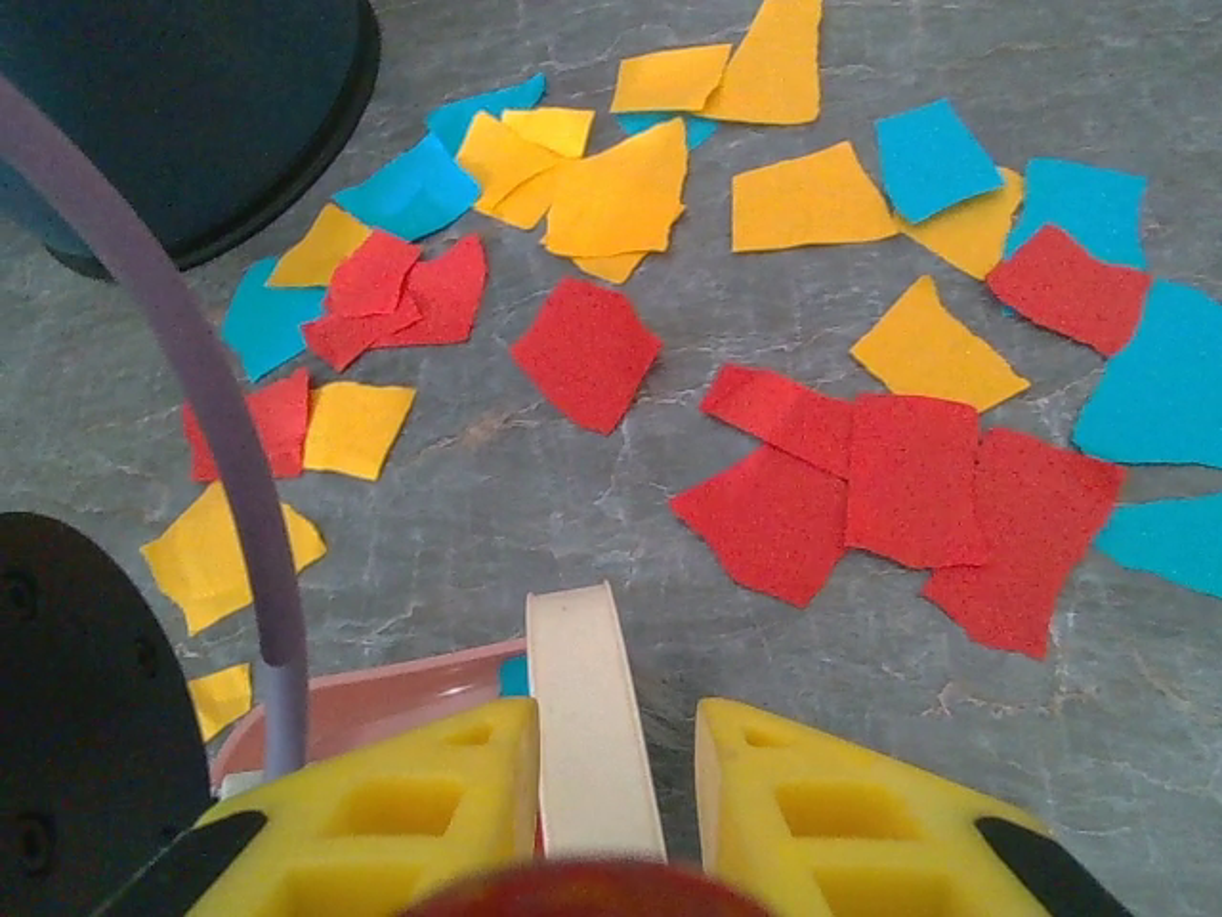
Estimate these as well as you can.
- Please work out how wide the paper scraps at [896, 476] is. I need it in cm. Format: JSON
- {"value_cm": 4.0}
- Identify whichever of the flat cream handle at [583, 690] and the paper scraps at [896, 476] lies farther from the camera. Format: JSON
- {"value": "paper scraps"}
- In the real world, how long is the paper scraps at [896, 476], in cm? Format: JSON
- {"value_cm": 5.9}
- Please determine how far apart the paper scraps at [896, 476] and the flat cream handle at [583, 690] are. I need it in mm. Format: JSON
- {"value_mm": 142}
